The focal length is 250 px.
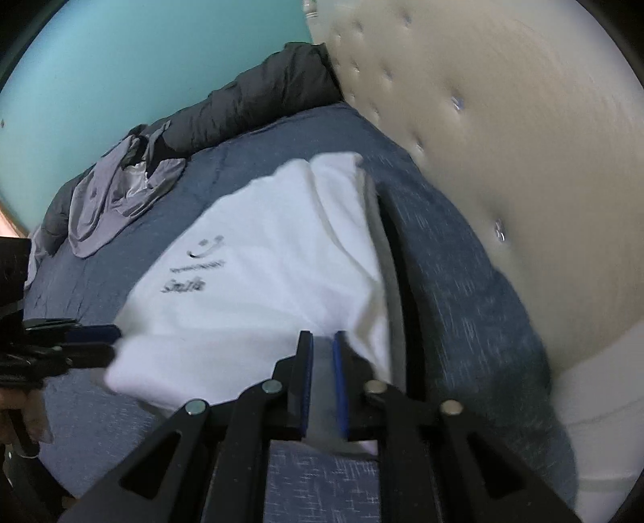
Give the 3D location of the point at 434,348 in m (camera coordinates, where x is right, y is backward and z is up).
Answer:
(0.084, -0.166, -0.054)

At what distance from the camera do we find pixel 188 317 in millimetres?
140

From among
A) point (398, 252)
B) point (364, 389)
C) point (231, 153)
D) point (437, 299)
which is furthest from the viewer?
point (231, 153)

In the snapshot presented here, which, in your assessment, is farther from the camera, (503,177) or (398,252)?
(398,252)

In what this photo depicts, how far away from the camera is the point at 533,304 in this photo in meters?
0.147

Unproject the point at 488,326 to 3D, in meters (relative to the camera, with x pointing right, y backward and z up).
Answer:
(0.131, -0.159, -0.039)

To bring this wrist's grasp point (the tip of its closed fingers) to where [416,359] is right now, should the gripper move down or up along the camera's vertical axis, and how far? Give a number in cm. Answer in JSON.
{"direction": "down", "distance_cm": 2.5}

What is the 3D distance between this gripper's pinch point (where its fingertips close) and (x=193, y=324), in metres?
0.081

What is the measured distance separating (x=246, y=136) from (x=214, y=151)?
0.369 feet

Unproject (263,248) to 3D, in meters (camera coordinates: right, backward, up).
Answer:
(-0.038, -0.159, 0.018)

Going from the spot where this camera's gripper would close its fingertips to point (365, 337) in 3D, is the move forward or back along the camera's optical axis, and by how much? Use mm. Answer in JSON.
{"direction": "back", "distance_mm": 34}

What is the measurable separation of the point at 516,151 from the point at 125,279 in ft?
2.006

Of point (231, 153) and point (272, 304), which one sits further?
point (231, 153)

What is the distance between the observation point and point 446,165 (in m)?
0.235

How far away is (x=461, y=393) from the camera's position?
13.7 cm

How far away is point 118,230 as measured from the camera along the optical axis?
20.60 inches

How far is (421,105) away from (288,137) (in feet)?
1.294

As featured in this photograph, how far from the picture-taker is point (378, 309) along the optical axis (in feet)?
0.335

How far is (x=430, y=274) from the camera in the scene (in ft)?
0.682

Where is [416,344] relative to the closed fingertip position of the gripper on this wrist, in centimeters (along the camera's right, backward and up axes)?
(7.1, -4.3, -1.5)

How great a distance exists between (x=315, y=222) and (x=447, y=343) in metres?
0.130

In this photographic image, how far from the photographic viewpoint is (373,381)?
2.80 inches

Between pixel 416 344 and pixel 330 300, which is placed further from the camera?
pixel 416 344

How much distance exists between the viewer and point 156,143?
0.631 metres

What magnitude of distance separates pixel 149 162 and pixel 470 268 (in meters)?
0.936

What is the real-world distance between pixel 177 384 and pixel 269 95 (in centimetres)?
72.5

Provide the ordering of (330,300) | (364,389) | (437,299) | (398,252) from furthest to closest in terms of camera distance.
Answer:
(398,252) → (437,299) → (330,300) → (364,389)
